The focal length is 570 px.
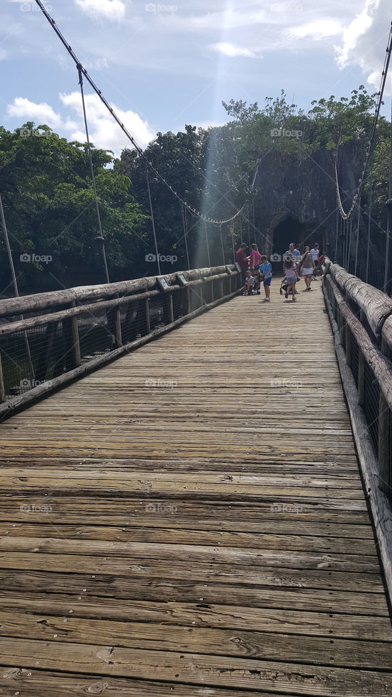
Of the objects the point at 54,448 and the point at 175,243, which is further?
the point at 175,243

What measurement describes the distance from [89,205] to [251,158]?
433 inches

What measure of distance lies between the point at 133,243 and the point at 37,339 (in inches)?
715

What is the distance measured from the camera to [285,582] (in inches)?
83.9

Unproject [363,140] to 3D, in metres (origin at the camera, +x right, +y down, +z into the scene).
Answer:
(10.89, -13.55, 37.09)

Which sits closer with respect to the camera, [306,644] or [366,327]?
[306,644]

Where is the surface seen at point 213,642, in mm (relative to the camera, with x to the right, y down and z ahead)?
(57, 936, 1820)

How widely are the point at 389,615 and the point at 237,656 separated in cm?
54

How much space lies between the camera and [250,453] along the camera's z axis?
347cm

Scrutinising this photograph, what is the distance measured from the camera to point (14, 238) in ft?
89.3

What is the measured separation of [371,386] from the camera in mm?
4354

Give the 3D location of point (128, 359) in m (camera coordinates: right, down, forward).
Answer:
(-0.79, 0.13, 6.69)

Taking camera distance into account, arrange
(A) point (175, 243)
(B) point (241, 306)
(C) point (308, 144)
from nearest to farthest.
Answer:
(B) point (241, 306) → (A) point (175, 243) → (C) point (308, 144)

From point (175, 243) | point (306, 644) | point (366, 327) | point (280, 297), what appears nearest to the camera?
point (306, 644)

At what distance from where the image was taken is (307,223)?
33.6 m

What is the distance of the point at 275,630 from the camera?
187cm

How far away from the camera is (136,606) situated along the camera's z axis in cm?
201

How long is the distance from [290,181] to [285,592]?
110 feet

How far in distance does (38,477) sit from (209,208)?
2748 centimetres

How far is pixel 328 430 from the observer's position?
12.6 ft

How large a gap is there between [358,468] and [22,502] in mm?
1809

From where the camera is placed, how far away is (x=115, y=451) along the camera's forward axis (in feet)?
11.7

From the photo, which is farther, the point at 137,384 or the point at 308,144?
the point at 308,144
